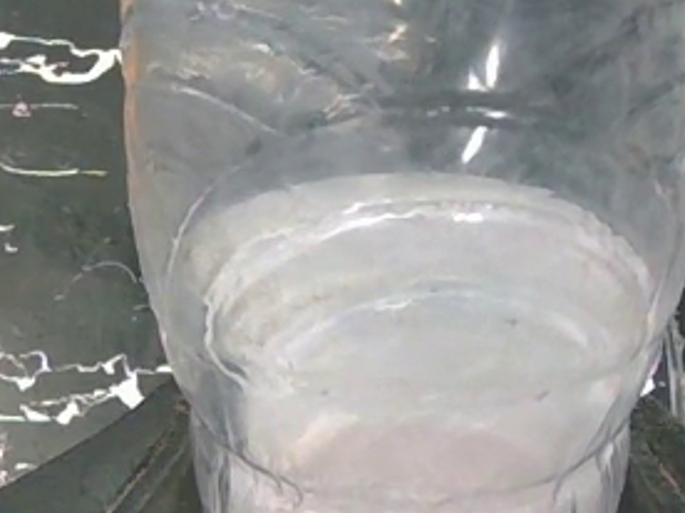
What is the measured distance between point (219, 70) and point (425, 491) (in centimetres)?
3.8

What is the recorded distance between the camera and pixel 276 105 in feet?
0.28

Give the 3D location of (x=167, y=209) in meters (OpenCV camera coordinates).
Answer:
(-0.015, -0.004, 0.095)

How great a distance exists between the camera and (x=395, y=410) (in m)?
0.09

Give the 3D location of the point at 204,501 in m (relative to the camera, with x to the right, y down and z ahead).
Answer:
(-0.013, 0.024, 0.108)

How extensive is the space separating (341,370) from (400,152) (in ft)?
0.06

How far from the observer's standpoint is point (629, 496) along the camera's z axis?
10.0cm

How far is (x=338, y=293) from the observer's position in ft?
0.28

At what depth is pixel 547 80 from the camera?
0.08 metres

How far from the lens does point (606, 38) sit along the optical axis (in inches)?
3.37

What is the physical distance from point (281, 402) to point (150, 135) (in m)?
0.03

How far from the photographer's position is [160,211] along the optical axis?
96mm

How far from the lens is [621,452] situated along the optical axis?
0.337 feet

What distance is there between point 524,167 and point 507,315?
0.01m

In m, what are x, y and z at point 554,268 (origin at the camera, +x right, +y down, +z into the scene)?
(0.017, 0.001, 0.086)

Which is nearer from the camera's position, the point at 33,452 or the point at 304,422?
the point at 304,422

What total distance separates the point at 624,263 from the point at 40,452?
11.37 inches

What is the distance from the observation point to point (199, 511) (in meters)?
0.11
